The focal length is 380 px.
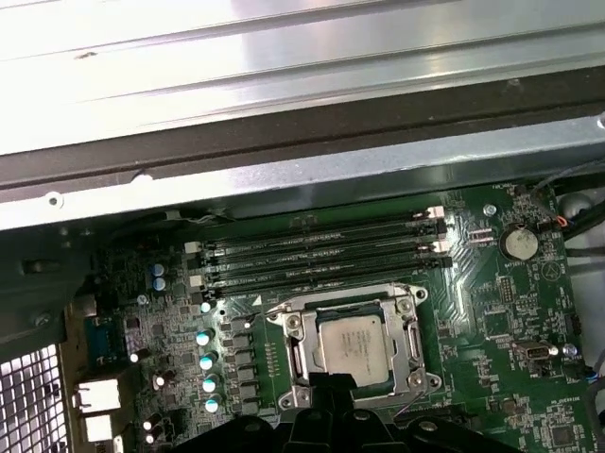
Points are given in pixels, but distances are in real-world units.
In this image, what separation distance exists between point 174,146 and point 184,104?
0.200 meters

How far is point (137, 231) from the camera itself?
0.730 ft

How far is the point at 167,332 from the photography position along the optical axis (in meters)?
0.239

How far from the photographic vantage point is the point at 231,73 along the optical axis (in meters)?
0.270

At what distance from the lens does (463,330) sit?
235 millimetres

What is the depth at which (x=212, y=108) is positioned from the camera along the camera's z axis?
0.270 m

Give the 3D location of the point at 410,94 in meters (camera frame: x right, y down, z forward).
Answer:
(0.026, -0.034, 0.091)

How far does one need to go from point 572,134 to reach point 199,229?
19.4 cm

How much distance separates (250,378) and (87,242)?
123mm

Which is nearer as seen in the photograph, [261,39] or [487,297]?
[487,297]

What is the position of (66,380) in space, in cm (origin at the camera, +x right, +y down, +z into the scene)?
(-13.1, 8.3, 20.5)

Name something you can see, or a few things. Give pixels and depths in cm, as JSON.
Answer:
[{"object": "cpu cover", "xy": [409, 326], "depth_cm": 23.0}]

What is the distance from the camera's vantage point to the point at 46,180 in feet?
0.302

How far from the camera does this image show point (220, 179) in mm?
92

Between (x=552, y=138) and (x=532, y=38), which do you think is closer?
(x=552, y=138)

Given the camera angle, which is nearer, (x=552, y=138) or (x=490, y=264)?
(x=552, y=138)

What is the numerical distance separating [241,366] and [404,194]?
0.487 ft

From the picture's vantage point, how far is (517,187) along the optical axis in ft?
0.774
